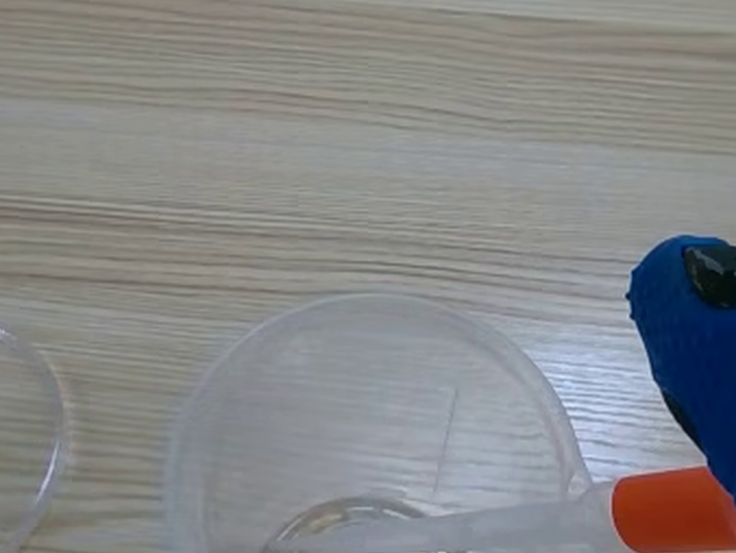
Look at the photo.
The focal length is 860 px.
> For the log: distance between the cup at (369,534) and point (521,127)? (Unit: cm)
17.5 centimeters
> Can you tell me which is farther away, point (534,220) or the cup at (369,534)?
point (534,220)
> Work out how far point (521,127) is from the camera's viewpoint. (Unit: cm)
33.9 centimeters
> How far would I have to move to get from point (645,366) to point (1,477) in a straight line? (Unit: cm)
20.1 centimeters
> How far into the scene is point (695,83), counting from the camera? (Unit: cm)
35.7 centimeters
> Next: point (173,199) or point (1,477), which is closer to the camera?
point (1,477)
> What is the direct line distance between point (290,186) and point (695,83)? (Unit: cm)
18.0 centimeters
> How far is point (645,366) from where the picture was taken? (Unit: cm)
27.8 centimeters
